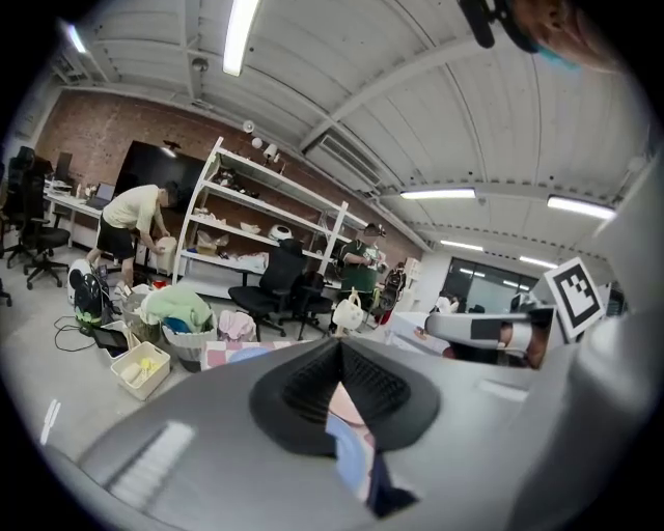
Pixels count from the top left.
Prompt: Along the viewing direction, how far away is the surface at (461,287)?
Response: 452 centimetres

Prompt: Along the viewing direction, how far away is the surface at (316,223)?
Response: 290 centimetres

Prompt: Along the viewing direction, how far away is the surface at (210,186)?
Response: 135 centimetres

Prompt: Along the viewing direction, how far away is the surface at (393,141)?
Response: 173 centimetres

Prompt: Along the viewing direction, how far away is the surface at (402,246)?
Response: 469 centimetres

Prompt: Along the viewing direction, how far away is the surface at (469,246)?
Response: 338 centimetres

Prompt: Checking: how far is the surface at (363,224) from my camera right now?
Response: 277 centimetres

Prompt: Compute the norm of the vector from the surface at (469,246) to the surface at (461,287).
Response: 191 centimetres

